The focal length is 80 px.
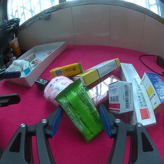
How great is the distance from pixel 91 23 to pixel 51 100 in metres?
0.41

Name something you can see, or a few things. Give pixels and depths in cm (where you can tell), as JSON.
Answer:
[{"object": "green snack packet", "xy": [82, 108], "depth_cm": 10.2}, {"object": "orange cup", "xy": [15, 46]}]

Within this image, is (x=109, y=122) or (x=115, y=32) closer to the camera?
(x=109, y=122)

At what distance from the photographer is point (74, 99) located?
0.10 meters

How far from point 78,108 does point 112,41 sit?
1.342 ft

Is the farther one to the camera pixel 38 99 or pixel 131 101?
pixel 38 99

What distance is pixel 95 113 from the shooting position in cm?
10.6

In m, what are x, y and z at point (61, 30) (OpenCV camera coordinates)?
(-0.122, -0.314, 0.386)

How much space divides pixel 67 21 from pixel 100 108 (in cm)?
46.5

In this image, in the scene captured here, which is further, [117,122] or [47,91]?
[47,91]

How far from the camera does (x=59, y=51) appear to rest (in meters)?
0.33

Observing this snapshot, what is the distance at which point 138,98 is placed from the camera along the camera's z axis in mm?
112

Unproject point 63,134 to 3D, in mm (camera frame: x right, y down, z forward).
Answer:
(-31, 89, 107)

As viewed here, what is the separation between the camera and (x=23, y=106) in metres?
0.15

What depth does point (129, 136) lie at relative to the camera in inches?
3.50

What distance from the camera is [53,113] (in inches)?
3.49

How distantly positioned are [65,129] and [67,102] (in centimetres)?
5.7

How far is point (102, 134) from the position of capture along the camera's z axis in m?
0.10
